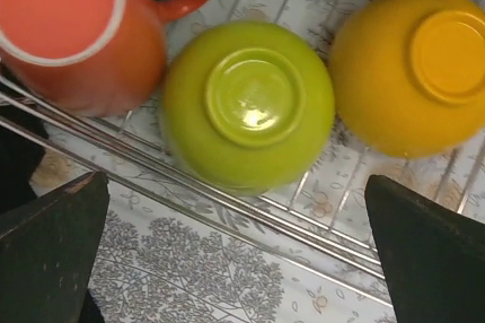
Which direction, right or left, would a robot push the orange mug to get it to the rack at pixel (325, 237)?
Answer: Right
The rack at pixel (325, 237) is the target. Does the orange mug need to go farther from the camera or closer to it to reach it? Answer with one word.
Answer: Farther
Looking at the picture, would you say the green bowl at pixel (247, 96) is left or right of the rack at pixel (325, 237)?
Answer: Left
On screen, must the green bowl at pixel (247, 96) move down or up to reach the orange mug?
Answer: Up
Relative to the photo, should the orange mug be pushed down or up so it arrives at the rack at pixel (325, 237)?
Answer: Down
